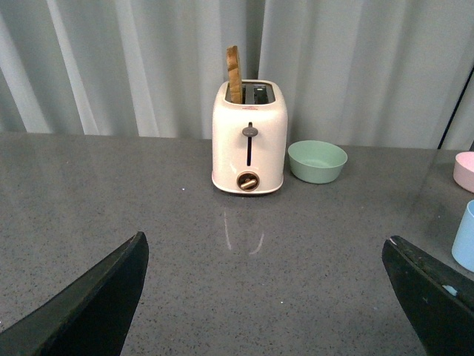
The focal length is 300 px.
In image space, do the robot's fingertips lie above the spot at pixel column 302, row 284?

yes

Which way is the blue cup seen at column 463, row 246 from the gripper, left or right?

right

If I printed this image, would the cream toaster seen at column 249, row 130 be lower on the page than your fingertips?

no

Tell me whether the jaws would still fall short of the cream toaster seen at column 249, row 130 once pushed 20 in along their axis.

no

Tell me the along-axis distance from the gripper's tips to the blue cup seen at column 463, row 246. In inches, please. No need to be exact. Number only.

9

